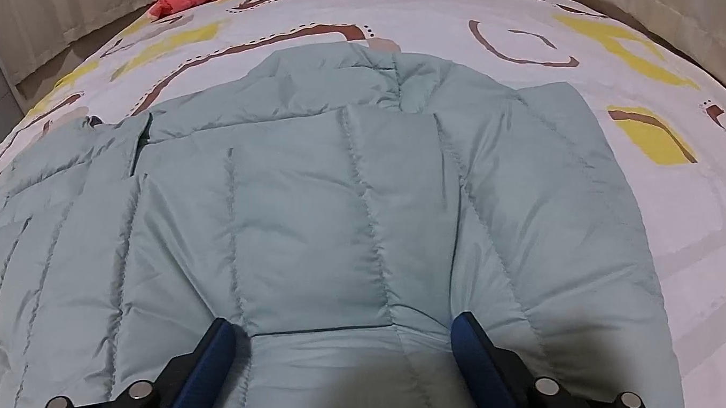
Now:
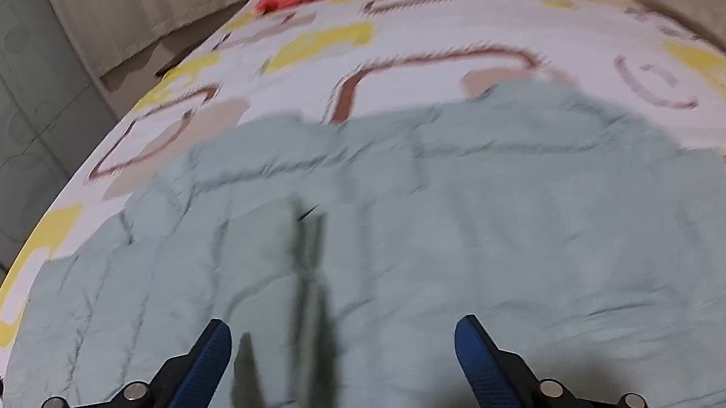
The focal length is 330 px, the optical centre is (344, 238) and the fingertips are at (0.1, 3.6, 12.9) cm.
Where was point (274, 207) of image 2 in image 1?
[35, 211]
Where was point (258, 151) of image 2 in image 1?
[47, 154]
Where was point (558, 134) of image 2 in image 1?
[310, 97]
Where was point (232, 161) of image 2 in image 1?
[28, 169]
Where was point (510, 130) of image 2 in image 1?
[250, 100]
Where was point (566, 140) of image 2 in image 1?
[319, 102]
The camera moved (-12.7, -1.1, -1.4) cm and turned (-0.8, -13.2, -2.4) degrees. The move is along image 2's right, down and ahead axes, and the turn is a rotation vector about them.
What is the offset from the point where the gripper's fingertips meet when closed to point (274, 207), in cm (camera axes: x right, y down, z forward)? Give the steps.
Same point in image 1: (35, 211)
Lens distortion: too large to triangulate
Depth ≈ 17.7 cm
Right of the camera = (x − centre x) × depth ÷ focal length = (274 − 344) × 17.7 ÷ 330 = -3.8 cm
Down from the camera = (y − centre y) × depth ÷ focal length = (207 − 238) × 17.7 ÷ 330 = -1.7 cm
Offset = (right, down, depth) − fingertips = (-3.8, -1.7, 17.7) − (0.1, 3.6, 12.9) = (-3.9, -5.3, 4.8) cm
Between the fingers? no
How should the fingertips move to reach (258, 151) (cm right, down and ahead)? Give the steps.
Same point in image 1: (47, 154)
Lens distortion: too large to triangulate
Depth ≈ 24.0 cm
Right of the camera ≈ -6.6 cm
Down from the camera ≈ -6.6 cm
Offset = (right, down, depth) − fingertips = (-6.6, -6.6, 24.0) − (0.1, 3.6, 12.9) = (-6.7, -10.2, 11.1) cm
Between the fingers? no
